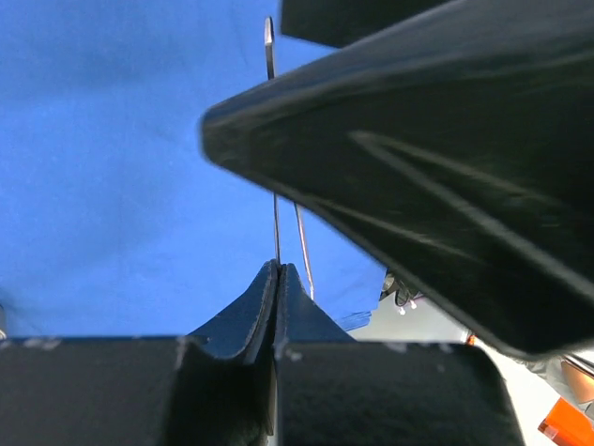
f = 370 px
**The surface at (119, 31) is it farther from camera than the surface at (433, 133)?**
yes

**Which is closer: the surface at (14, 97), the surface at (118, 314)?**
The surface at (14, 97) sits closer.

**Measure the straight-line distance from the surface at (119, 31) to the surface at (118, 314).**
~21.2cm

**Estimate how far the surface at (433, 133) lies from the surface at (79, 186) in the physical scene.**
I get 25.1cm.

